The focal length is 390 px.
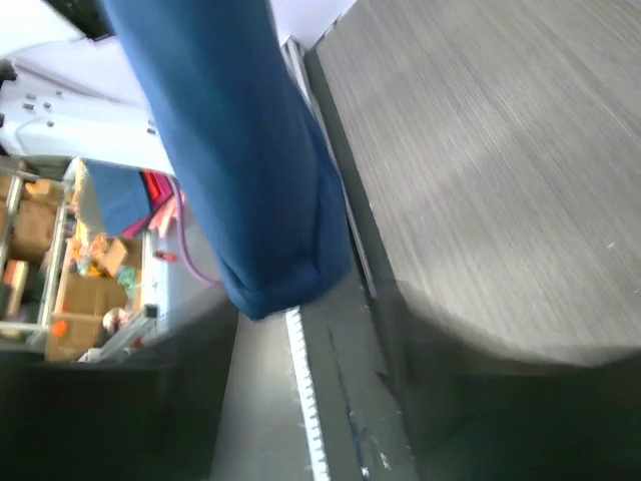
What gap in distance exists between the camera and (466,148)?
1.237 feet

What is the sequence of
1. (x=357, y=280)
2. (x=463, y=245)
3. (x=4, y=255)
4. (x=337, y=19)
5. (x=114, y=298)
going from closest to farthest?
(x=463, y=245), (x=357, y=280), (x=337, y=19), (x=114, y=298), (x=4, y=255)

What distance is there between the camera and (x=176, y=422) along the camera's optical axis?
64 mm

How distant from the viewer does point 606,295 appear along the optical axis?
0.886ft

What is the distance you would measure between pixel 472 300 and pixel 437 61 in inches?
10.36

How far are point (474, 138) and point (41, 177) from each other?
4490mm

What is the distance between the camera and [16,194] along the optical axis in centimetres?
358.1

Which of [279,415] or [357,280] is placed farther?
[279,415]

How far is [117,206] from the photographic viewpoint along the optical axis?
859mm

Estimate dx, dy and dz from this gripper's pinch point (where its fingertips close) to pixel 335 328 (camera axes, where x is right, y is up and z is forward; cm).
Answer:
(1.7, -8.1, 29.1)

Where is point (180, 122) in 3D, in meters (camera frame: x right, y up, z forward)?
(-0.022, 0.018, 0.061)

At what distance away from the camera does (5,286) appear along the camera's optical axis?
3219 mm

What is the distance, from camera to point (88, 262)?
2.901 meters

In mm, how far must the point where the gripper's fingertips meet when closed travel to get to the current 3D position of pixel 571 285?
233

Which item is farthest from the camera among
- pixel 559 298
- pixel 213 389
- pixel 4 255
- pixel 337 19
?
pixel 4 255

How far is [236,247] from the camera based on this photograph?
74 millimetres

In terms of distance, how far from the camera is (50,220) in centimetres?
373.6

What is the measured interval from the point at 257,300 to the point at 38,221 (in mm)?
4472

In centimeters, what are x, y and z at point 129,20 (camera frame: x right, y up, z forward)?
(-2.6, 2.9, 5.2)

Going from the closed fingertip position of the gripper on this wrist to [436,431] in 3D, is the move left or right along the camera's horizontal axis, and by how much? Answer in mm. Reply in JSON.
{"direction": "right", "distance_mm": 22}

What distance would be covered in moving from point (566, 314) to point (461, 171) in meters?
0.157

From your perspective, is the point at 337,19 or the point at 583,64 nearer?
the point at 583,64

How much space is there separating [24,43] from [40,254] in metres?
4.123

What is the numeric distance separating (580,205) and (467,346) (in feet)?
0.893

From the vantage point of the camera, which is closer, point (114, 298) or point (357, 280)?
point (357, 280)

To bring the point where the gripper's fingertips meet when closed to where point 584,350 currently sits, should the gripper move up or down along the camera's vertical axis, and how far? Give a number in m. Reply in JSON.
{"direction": "down", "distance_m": 0.059}

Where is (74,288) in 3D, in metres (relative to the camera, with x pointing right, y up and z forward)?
(-1.845, -0.358, 2.899)
